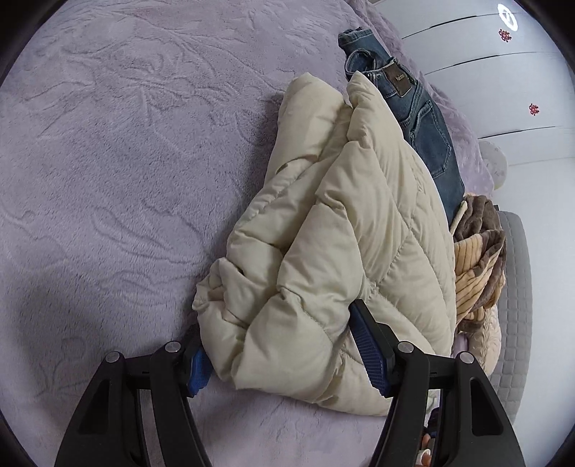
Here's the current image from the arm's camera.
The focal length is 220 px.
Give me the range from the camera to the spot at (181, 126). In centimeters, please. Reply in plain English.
The picture puts the spot at (181, 126) at a depth of 9.1 cm.

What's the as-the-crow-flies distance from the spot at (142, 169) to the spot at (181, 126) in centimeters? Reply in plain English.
The straight-line distance between the spot at (142, 169) and the spot at (181, 126) is 3.0 cm.

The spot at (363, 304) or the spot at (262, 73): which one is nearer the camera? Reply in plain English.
Looking at the spot at (363, 304) and the spot at (262, 73), the camera sits closer to the spot at (363, 304).

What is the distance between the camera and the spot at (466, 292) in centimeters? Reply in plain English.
From the lens, the spot at (466, 292) is about 35.9 cm away.

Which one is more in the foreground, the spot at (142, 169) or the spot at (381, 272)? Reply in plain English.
In the comparison between the spot at (142, 169) and the spot at (381, 272), the closer to the camera is the spot at (142, 169).

